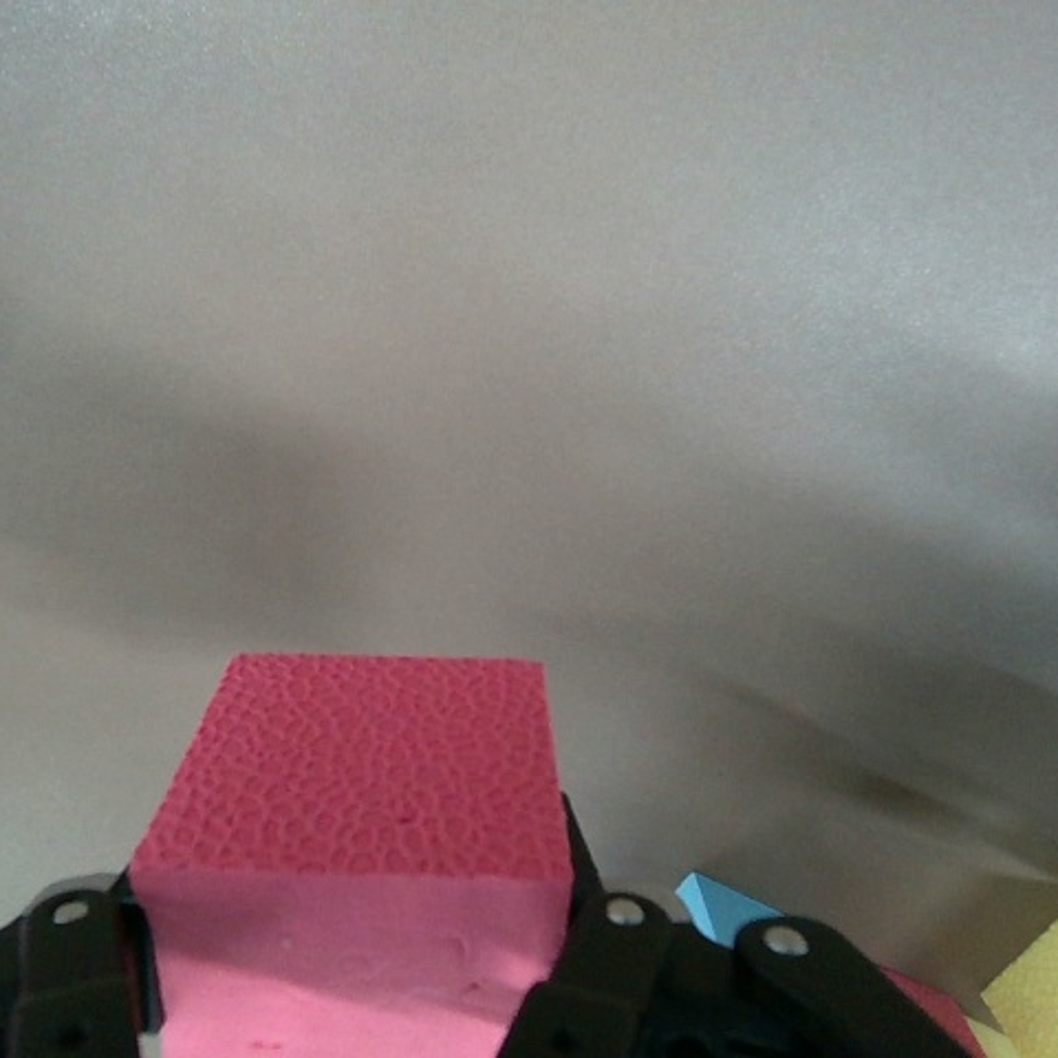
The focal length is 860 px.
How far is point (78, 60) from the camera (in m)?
0.213
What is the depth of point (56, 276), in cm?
23.4
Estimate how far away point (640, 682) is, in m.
0.277
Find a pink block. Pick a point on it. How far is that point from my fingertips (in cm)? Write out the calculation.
Where the fingertips would meet: at (374, 861), depth ~ 16.4 cm
Pink block: at (355, 871), depth ~ 11.1 cm
Ahead = object depth - fingertip depth = 11.1 - 16.4 = -5.3 cm
Right of the fingertips ~ 0.1 cm
Down from the fingertips ~ -1.9 cm
Straight-line distance = sqrt(ahead**2 + right**2 + down**2) = sqrt((-5.3)**2 + 0.1**2 + (-1.9)**2) = 5.6 cm
